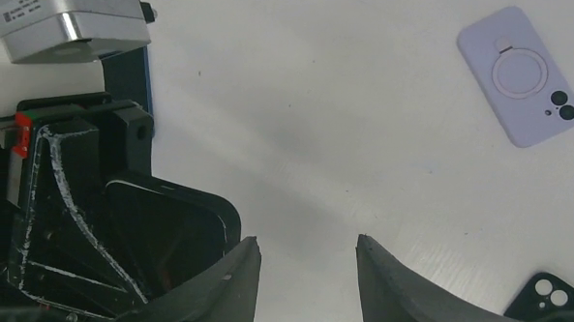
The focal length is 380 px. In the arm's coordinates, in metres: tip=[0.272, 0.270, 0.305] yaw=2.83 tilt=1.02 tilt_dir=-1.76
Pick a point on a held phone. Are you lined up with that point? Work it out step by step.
Held phone: at (165, 228)
Spot straight below the gripper: (358, 246)
Error right in the image ≈ -0.074 m
Error up in the image ≈ 0.008 m
Image right, in the arm's axes = (cos(yaw), sin(yaw)) = (cos(2.83), sin(2.83)) = (-0.952, 0.307)
Image up, in the arm's axes = (-sin(yaw), cos(yaw)) = (-0.307, -0.952)
Move = error right × image right + error up × image up = -0.074 × (-0.952, 0.307) + 0.008 × (-0.307, -0.952) = (0.068, -0.030) m
Goal = tip + move = (0.272, 0.270) + (0.068, -0.030) = (0.340, 0.240) m
Distance to move = √(0.068² + (-0.030)²) = 0.074 m
Lined up (within 0.02 m)? 0.074 ≥ 0.02, so no
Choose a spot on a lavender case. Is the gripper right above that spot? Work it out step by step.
Lavender case: at (521, 77)
Spot straight below the gripper: (358, 246)
Error right in the image ≈ 0.181 m
Error up in the image ≈ 0.181 m
Image right, in the arm's axes = (cos(yaw), sin(yaw)) = (cos(2.83), sin(2.83)) = (-0.952, 0.307)
Image up, in the arm's axes = (-sin(yaw), cos(yaw)) = (-0.307, -0.952)
Move = error right × image right + error up × image up = 0.181 × (-0.952, 0.307) + 0.181 × (-0.307, -0.952) = (-0.228, -0.117) m
Goal = tip + move = (0.272, 0.270) + (-0.228, -0.117) = (0.044, 0.153) m
Distance to move = √((-0.228)² + (-0.117)²) = 0.256 m
Lined up (within 0.02 m)? 0.256 ≥ 0.02, so no
